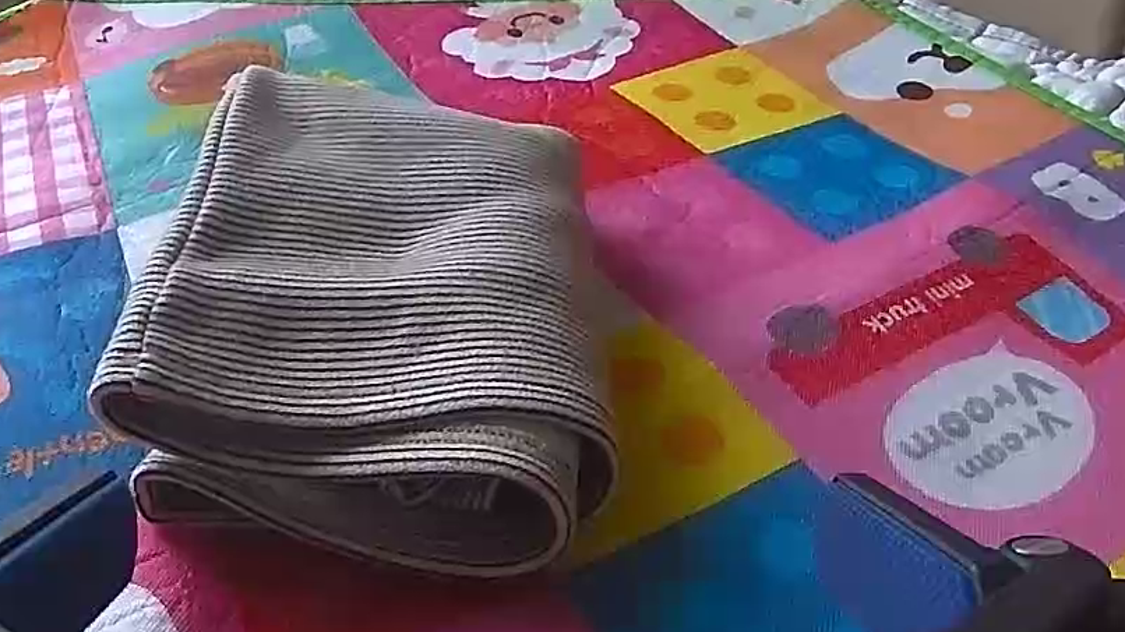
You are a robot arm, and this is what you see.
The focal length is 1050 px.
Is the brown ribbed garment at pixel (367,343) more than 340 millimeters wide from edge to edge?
nope
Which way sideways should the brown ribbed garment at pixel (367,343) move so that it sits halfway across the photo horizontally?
right
